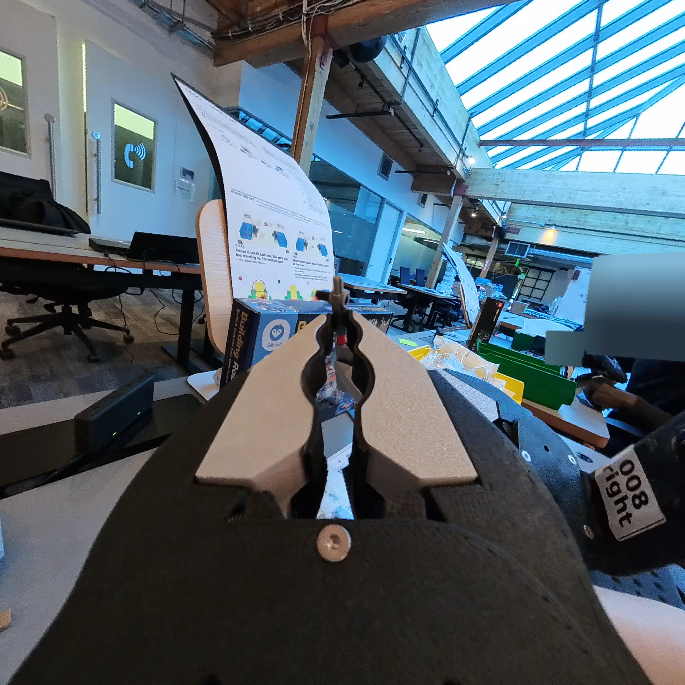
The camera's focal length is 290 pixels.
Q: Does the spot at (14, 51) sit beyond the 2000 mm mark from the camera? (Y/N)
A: Y.
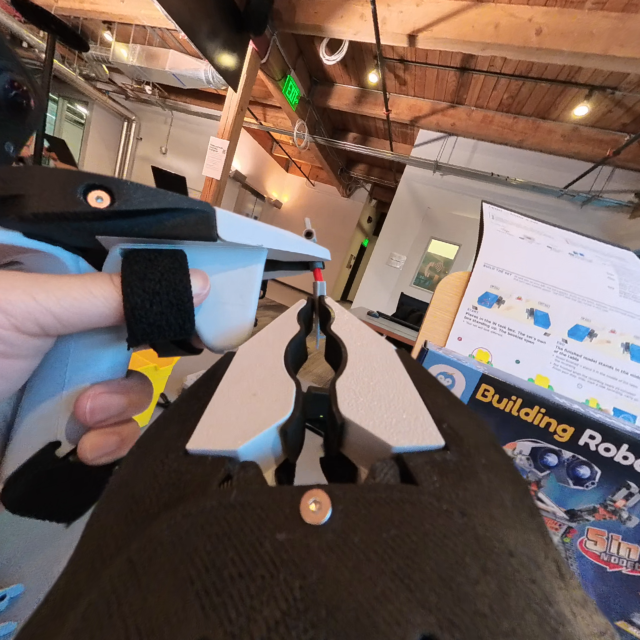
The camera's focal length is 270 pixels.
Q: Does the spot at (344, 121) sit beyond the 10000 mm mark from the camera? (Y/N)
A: N.
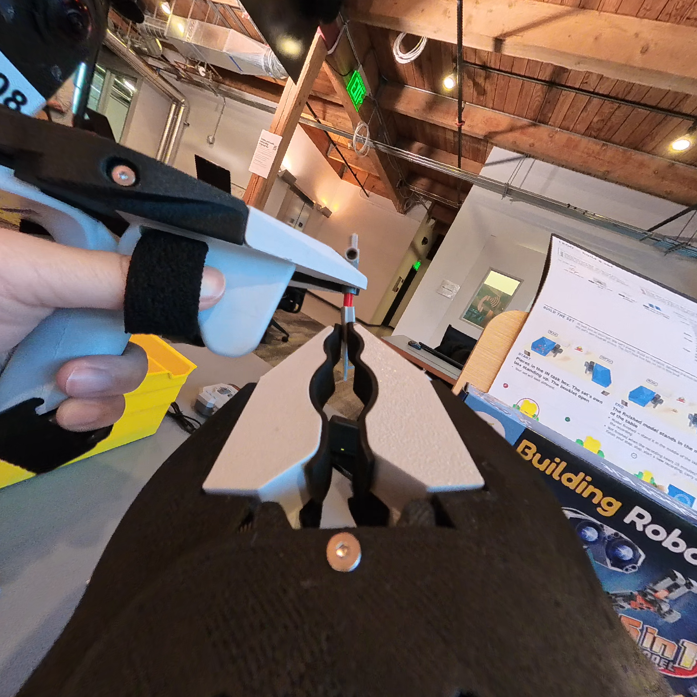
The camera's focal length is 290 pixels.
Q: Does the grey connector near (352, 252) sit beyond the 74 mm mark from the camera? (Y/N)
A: Y.
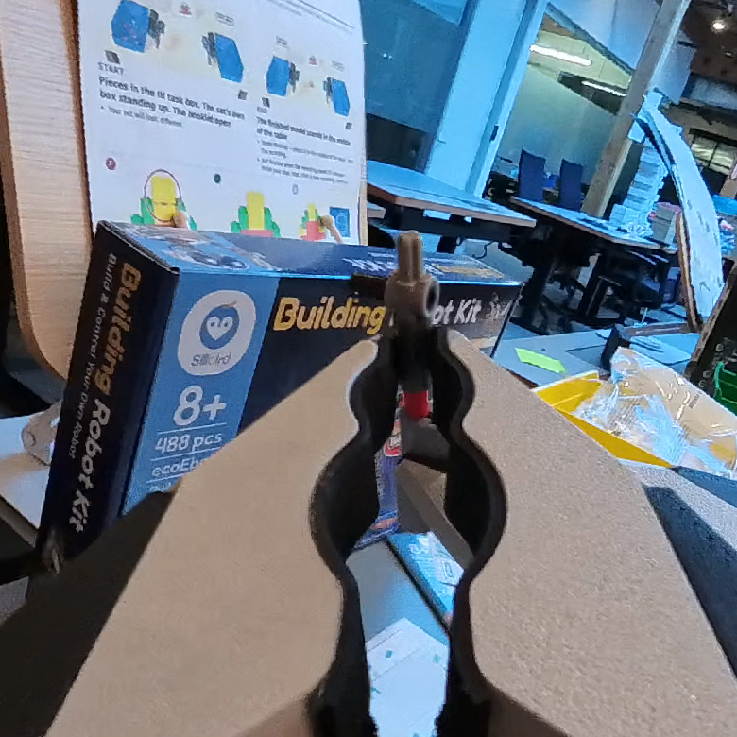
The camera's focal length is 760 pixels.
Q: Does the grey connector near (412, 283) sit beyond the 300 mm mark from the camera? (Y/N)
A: N.
